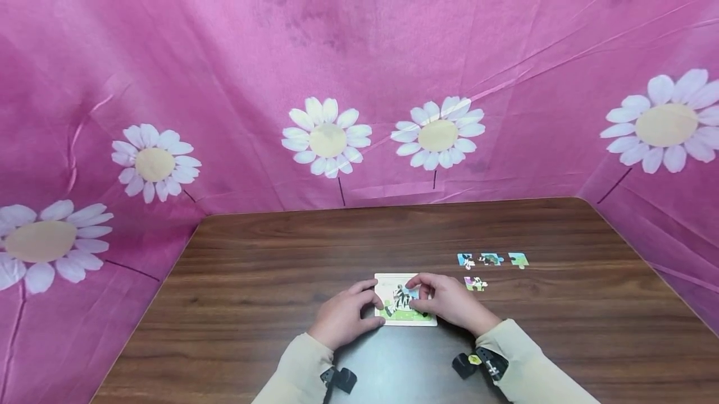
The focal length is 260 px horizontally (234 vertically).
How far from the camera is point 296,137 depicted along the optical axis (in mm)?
509

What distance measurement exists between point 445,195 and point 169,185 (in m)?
0.657

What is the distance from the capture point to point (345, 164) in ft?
1.893

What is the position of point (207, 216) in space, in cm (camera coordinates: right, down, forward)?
(-41.1, 4.5, 72.7)

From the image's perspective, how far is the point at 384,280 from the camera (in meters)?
0.530

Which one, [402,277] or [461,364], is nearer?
[461,364]

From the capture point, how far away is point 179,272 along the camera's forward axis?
590 millimetres

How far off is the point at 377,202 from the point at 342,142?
0.682 feet

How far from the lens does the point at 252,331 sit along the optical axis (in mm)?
477

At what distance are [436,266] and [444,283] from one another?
4.36 inches

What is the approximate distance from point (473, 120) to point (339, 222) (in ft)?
1.261

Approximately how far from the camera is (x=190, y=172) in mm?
612

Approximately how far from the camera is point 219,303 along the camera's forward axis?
52.4cm

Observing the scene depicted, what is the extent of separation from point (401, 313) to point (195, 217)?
585 millimetres

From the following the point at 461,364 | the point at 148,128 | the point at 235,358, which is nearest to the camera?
the point at 461,364

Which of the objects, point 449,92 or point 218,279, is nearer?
point 449,92

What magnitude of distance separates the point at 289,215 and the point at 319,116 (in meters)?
0.322

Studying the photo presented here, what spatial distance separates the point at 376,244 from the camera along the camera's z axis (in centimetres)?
58.6

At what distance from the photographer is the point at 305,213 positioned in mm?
704

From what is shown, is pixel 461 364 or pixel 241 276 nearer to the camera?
pixel 461 364

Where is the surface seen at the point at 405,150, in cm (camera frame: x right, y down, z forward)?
(11.4, -12.7, 57.1)

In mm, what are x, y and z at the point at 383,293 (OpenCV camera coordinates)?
(57, 197, 504)

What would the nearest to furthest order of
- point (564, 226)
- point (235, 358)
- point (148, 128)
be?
point (235, 358) → point (148, 128) → point (564, 226)
